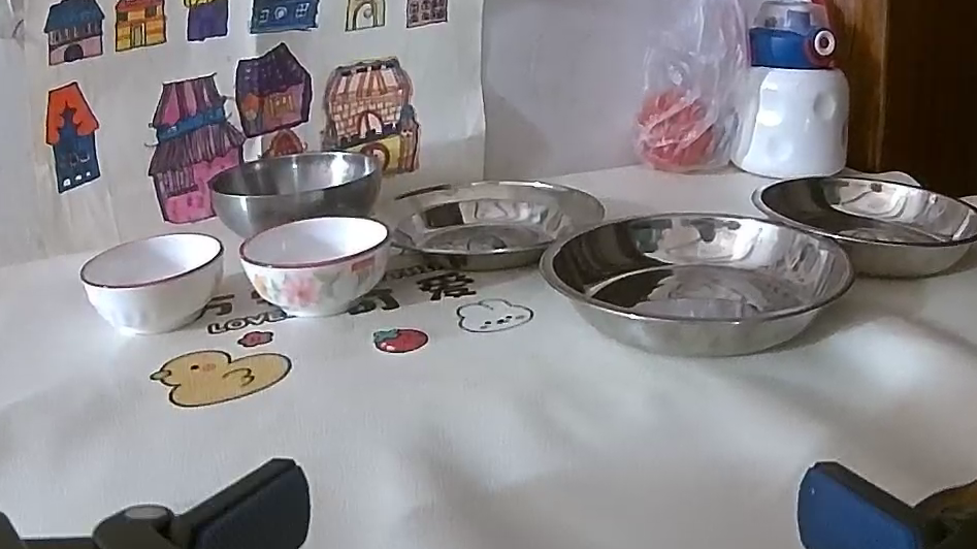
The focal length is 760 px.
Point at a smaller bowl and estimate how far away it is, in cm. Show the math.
Pixel: (313, 266)
Edges: (242, 266), (386, 266)
Size in pixels = 386 - 242 = 144 px
Actual size ≈ 7.9 cm
Depth = focal length · actual size / size in pixels = 760 · 7.9 / 144 = 41.7 cm
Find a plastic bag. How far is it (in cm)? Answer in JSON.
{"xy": [696, 61], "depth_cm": 62.1}
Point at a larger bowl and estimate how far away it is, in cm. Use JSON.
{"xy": [329, 192], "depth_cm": 48.0}
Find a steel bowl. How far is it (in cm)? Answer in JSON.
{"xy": [685, 285], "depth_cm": 42.3}
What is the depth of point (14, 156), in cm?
47.5
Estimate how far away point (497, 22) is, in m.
0.629
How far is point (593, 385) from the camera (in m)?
0.336
